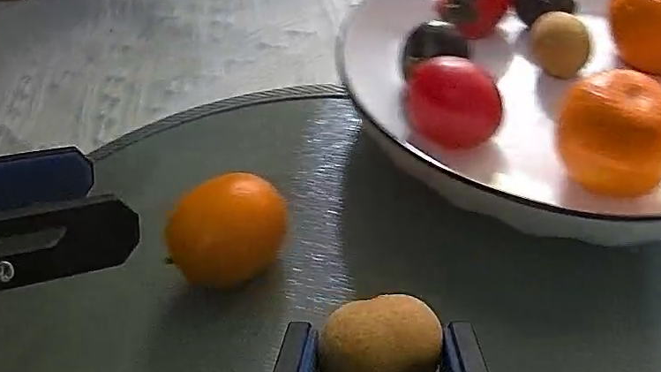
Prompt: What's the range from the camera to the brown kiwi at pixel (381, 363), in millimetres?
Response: 108 mm.

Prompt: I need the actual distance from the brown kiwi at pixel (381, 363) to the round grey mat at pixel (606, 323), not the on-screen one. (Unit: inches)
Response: 2.6 in.

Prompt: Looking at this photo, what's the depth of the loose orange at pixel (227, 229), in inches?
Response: 5.7 in.

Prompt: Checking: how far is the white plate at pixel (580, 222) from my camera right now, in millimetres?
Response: 122 mm.

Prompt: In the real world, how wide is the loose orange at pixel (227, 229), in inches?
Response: 1.5 in.

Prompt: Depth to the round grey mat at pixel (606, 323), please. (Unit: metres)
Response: 0.135 m.

